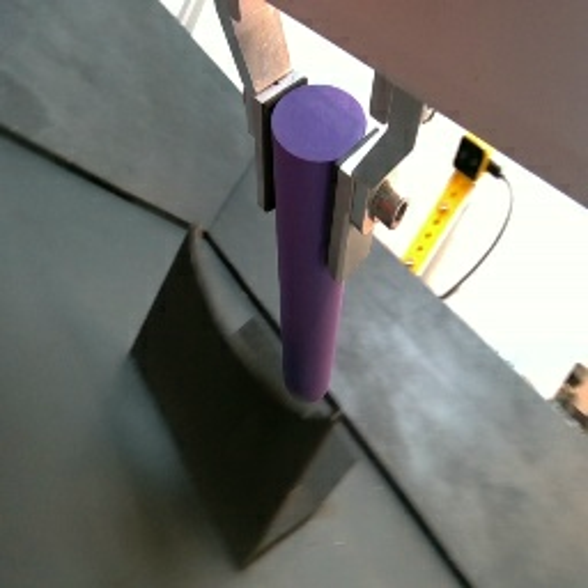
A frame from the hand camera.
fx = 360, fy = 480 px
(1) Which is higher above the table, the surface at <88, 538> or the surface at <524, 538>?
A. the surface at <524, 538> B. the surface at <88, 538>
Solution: A. the surface at <524, 538>
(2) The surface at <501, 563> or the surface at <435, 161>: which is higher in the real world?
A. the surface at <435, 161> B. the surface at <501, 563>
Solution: A. the surface at <435, 161>
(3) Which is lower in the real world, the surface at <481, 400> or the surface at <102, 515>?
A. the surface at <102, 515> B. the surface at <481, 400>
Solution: A. the surface at <102, 515>
